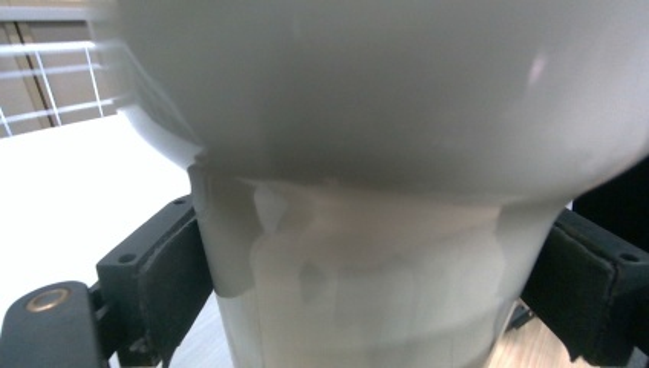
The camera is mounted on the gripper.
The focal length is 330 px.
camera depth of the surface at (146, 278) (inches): 2.5
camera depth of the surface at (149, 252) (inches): 2.6
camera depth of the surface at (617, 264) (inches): 2.4
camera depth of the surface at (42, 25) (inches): 45.8
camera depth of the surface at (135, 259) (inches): 2.5
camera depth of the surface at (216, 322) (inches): 12.6
